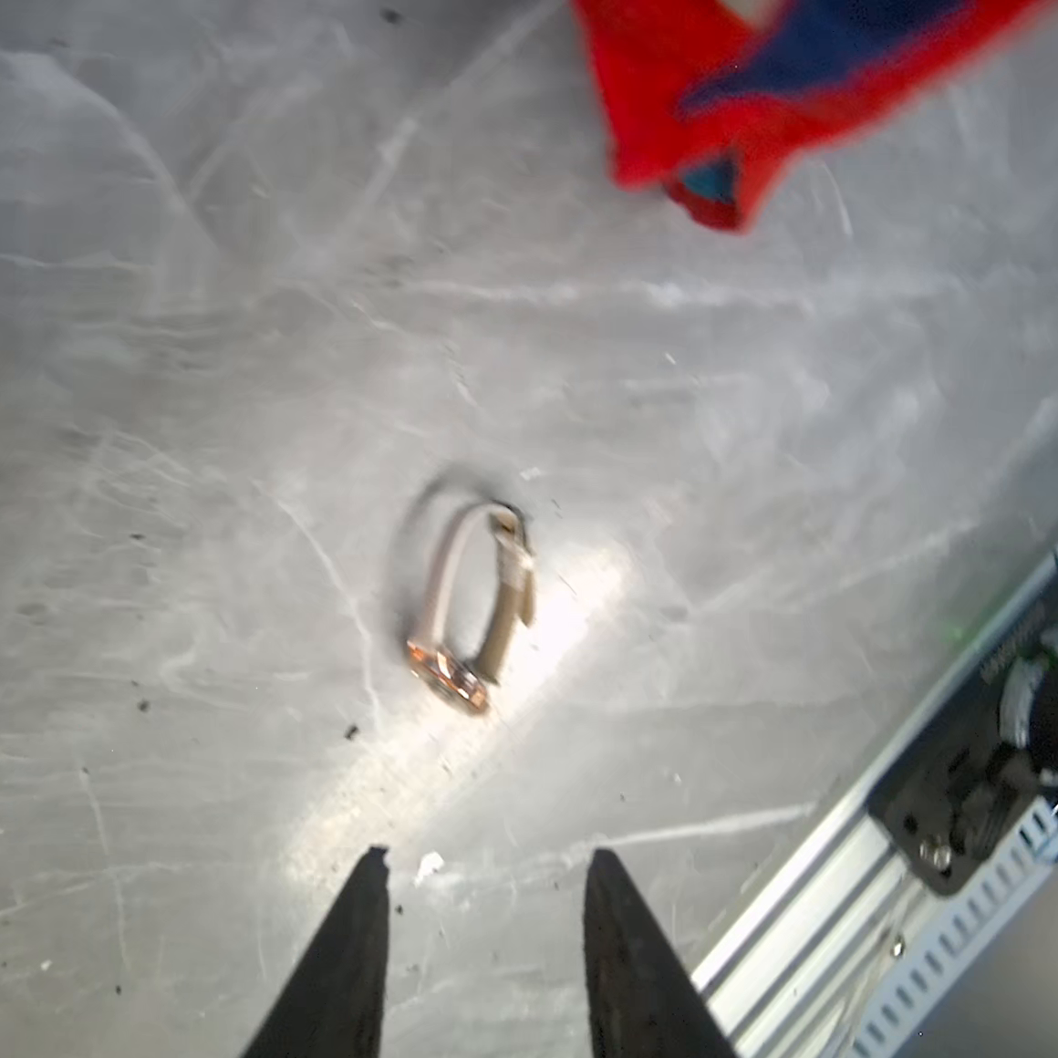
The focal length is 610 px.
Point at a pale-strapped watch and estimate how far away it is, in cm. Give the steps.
Location: (459, 678)
Opposite edges: (428, 588), (531, 623)
Size in the image = √((531 − 428)² + (623 − 588)²) = 109 px
Actual size ≈ 4.1 cm
Depth = focal length × actual size / size in the image = 610 × 4.1 / 109 = 22.9 cm
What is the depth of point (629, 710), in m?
0.245
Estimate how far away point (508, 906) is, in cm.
24.4
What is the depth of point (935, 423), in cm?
26.2
